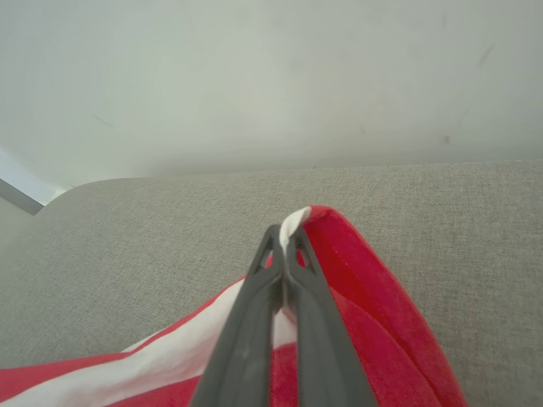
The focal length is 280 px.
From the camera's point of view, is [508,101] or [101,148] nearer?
[508,101]

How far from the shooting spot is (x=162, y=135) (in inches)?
14.10

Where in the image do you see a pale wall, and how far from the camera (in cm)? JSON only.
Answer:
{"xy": [272, 85], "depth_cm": 25.4}

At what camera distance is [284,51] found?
8.94 inches

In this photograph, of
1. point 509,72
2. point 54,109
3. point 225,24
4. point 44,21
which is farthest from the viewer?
point 54,109

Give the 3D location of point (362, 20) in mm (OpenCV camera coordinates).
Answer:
(64, -131, 191)

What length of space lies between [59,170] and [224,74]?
429 mm

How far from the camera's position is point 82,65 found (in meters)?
0.31

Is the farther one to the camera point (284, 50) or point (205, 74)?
point (205, 74)

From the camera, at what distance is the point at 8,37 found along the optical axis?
0.32 m

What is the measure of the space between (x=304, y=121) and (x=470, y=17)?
14.9 cm

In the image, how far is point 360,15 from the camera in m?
0.19

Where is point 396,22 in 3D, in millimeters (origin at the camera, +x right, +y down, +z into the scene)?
(87, -127, 185)

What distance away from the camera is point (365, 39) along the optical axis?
200 mm

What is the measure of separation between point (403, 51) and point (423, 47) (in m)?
0.01

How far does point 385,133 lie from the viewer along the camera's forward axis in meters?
0.25

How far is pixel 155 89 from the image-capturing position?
1.011 ft

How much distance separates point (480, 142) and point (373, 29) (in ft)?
0.44

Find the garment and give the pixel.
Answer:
(362, 266)
